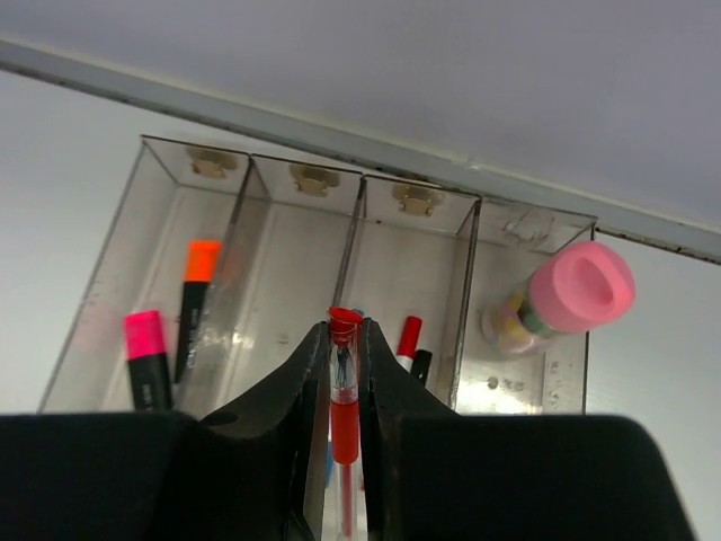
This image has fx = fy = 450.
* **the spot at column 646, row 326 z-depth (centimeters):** 33.8
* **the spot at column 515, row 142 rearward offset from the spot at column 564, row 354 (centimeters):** 5.4
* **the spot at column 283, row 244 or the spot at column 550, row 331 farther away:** spot at column 283, row 244
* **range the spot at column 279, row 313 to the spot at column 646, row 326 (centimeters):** 28.0
